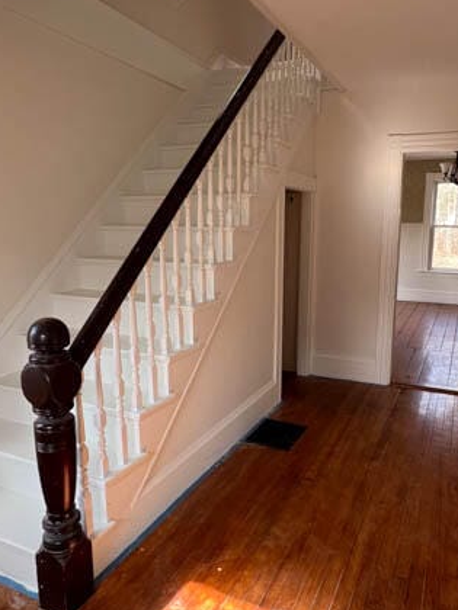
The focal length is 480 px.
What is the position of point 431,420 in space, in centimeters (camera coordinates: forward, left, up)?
(328, -144, -81)

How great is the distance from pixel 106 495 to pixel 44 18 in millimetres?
2367

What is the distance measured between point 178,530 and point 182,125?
8.71ft

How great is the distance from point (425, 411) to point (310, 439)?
3.30ft

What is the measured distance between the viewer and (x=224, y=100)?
367cm

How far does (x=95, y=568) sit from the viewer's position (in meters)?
1.89

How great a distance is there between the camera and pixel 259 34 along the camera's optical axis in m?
4.67

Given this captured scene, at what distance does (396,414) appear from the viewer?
340 cm

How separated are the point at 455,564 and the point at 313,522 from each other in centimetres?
62

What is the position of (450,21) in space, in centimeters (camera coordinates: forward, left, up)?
(242, -117, 150)

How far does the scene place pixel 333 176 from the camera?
390 centimetres

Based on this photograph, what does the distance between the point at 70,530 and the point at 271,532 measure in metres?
0.89

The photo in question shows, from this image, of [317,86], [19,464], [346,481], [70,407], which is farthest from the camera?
[317,86]

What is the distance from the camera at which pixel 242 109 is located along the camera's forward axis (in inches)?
105

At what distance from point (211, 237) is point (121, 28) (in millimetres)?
1578

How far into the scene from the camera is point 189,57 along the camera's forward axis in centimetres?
371

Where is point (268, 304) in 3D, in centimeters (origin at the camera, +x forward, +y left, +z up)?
(327, -29, 1)

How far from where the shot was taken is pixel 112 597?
1804mm

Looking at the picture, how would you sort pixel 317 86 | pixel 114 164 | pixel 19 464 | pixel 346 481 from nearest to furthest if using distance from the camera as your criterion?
pixel 19 464 → pixel 346 481 → pixel 114 164 → pixel 317 86

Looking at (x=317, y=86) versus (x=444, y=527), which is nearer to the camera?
(x=444, y=527)

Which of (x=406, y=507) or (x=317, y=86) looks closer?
(x=406, y=507)

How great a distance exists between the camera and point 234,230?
108 inches

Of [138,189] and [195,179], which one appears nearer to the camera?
[195,179]
